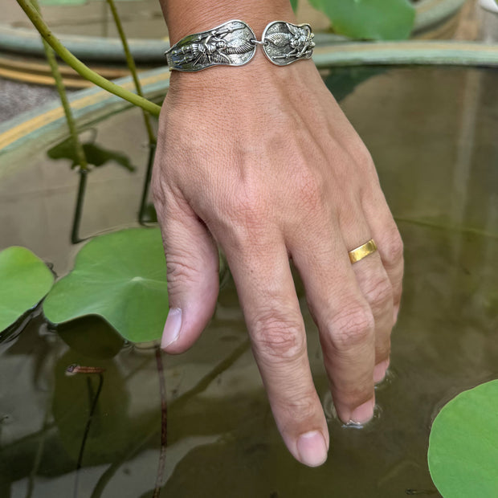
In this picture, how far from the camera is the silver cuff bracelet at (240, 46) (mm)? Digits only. 359
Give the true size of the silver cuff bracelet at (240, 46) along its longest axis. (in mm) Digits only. 62
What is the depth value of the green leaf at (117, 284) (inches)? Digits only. 16.6
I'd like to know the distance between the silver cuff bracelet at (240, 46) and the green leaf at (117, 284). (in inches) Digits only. 5.3
